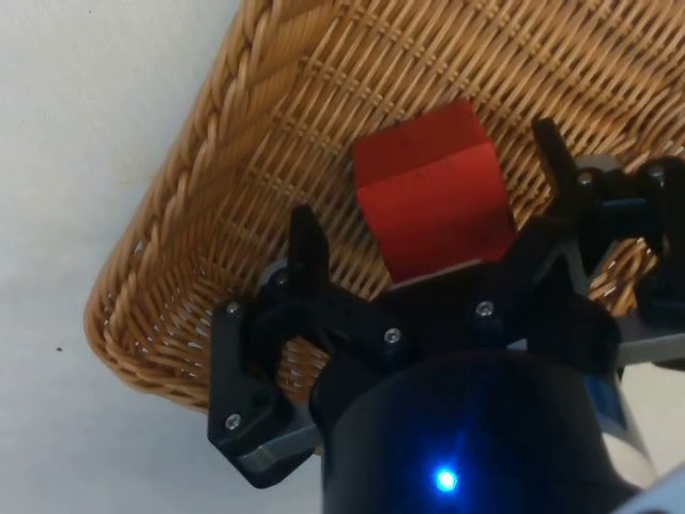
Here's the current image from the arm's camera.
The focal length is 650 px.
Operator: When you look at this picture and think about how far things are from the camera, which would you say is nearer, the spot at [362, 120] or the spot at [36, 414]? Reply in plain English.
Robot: The spot at [362, 120] is nearer the lens.
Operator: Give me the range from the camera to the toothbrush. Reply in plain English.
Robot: I don't see any toothbrush in this image.
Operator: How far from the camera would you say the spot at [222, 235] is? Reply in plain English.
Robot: About 29.2 cm from the camera.
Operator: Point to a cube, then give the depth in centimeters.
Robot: [432, 193], 22.5 cm
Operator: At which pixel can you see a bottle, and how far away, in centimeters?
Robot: I can't see the bottle here.
